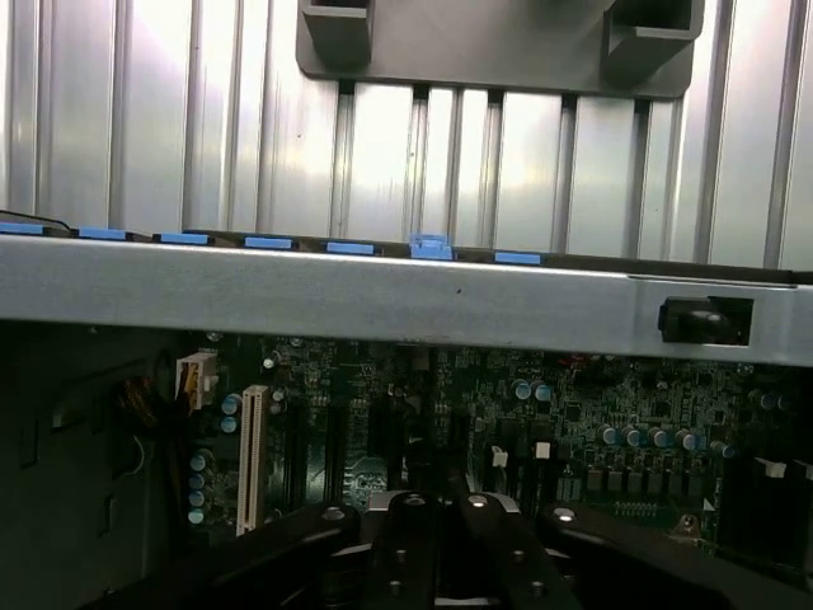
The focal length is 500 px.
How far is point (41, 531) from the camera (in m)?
0.16
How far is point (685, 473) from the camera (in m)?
0.26
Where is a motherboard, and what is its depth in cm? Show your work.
Position in the image: (637, 439)
Edge pixels: (191, 438), (728, 465)
Size in pixels = √((728 − 191)² + (465 − 438)²) = 538 px
True size ≈ 27.6 cm
Depth = focal length × true size ÷ size in pixels = 500 × 27.6 ÷ 538 = 25.7 cm
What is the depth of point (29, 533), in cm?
15.4
